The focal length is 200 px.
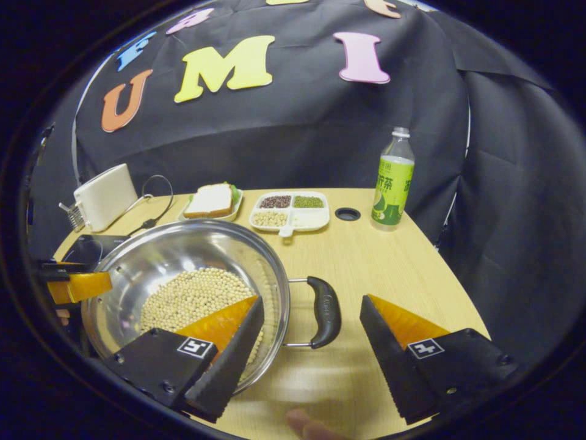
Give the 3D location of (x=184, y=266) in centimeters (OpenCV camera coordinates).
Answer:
(-17.0, 8.0, 26.5)

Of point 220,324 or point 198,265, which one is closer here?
point 220,324

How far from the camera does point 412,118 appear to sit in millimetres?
495

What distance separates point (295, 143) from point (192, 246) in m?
0.486

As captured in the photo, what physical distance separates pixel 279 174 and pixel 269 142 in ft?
0.425

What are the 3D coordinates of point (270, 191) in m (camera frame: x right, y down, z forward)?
(-0.062, -0.088, 0.534)

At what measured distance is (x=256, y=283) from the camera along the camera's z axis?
0.226 metres

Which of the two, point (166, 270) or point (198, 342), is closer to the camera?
point (198, 342)

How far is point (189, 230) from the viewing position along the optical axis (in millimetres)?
270

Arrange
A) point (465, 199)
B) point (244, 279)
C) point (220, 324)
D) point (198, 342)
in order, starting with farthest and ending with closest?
1. point (465, 199)
2. point (244, 279)
3. point (220, 324)
4. point (198, 342)

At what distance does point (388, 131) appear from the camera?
54.6cm

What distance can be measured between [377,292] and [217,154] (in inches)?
25.18

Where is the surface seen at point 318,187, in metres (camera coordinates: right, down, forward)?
(0.090, -0.131, 0.682)

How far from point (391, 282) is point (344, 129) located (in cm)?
54.1

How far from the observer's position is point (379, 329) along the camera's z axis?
0.092m

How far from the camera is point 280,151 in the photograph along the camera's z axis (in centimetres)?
61.1

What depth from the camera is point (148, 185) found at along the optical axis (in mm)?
617

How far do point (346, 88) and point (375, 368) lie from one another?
0.743m

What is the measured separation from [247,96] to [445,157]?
0.736m

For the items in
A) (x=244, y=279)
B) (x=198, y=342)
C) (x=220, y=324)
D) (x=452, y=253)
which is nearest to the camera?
(x=198, y=342)

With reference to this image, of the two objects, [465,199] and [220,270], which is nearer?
[220,270]

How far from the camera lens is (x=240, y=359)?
80mm

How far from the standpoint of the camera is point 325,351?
16.3 centimetres
